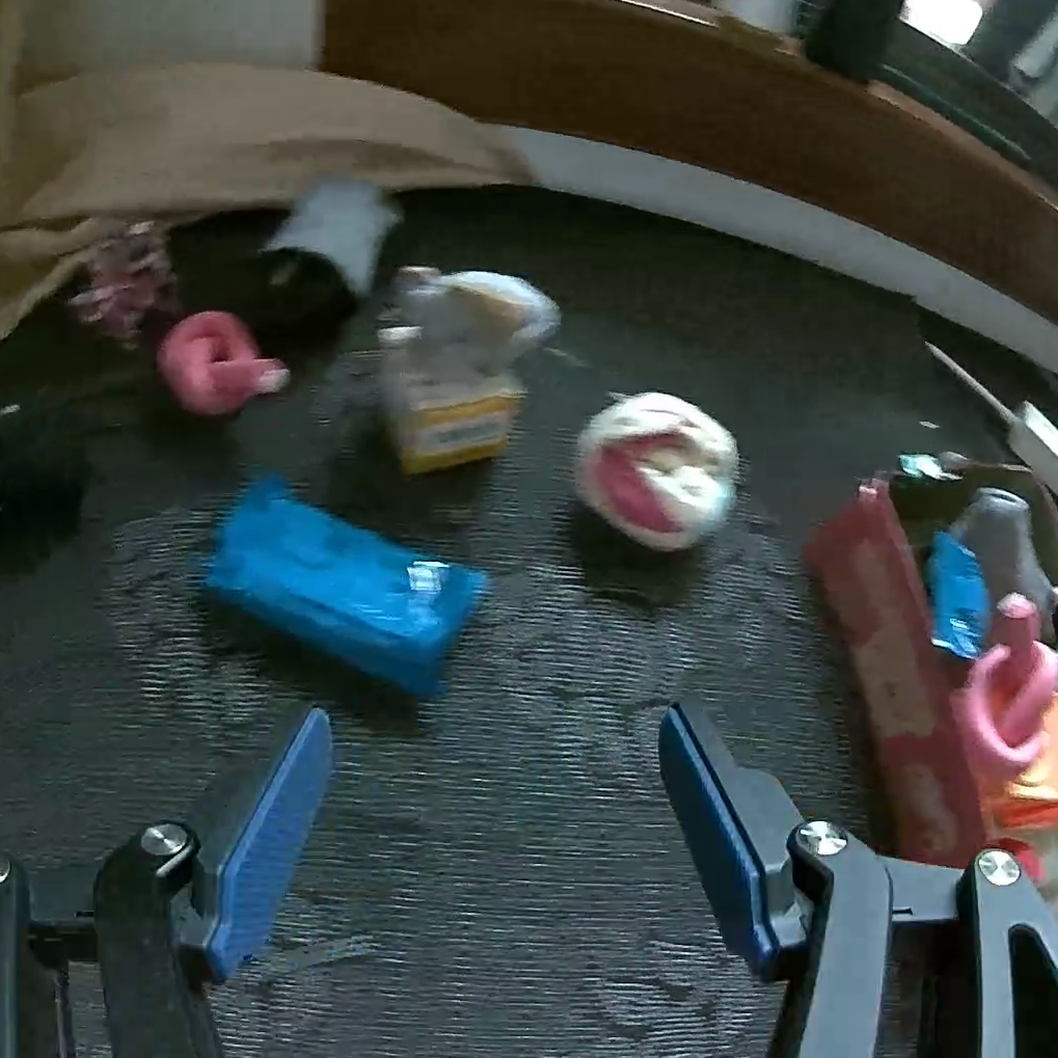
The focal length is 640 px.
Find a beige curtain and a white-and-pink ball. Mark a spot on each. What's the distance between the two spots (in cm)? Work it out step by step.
Beige curtain: pixel (173, 137), depth: about 29.6 cm
White-and-pink ball: pixel (655, 469), depth: about 25.9 cm
Difference in the image plane: about 34.1 cm
Depth difference = 29.6 - 25.9 = 3.7 cm
Straight-line distance = sqrt(difference in the image plane^2 + depth difference^2) = sqrt(34.1^2 + 3.7^2) = 34.3 cm
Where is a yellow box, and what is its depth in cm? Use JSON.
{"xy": [449, 423], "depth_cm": 25.5}
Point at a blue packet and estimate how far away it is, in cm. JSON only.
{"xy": [345, 589], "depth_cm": 22.9}
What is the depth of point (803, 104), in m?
0.329
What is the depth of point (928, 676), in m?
0.217
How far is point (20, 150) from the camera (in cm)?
25.6
